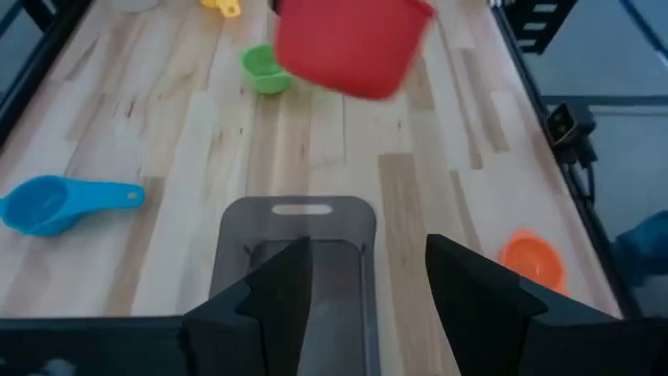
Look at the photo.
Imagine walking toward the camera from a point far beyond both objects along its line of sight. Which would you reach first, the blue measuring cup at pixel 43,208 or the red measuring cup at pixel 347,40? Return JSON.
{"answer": "the blue measuring cup"}
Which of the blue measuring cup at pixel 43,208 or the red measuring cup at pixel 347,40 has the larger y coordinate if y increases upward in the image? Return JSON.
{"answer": "the red measuring cup"}
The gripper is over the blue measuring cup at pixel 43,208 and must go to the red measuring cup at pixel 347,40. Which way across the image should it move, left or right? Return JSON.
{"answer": "right"}
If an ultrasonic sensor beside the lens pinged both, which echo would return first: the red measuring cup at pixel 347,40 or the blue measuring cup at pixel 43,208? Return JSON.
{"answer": "the red measuring cup"}
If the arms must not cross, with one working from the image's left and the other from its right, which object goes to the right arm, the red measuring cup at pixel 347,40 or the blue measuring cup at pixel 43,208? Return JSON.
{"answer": "the red measuring cup"}
